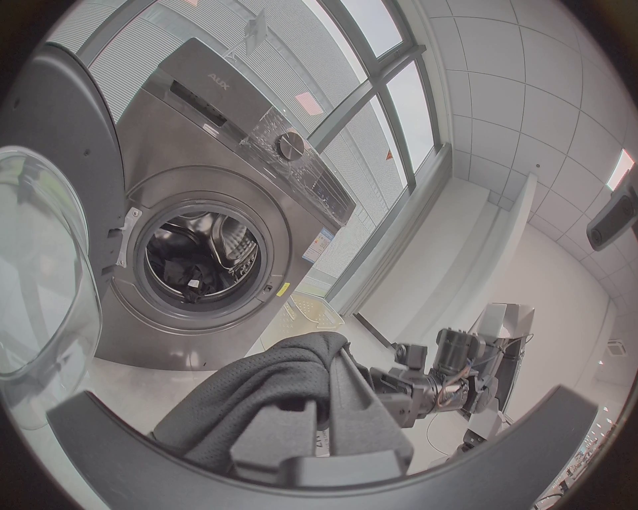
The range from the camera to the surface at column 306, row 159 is 35.8 cm.
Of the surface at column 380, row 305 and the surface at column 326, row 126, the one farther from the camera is the surface at column 380, row 305.
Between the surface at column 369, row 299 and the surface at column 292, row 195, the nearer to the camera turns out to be the surface at column 292, row 195.
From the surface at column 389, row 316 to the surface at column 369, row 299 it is 40.4 cm.
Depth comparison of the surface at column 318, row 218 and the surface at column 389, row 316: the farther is the surface at column 389, row 316.
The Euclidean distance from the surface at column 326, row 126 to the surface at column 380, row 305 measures 237.9 cm.
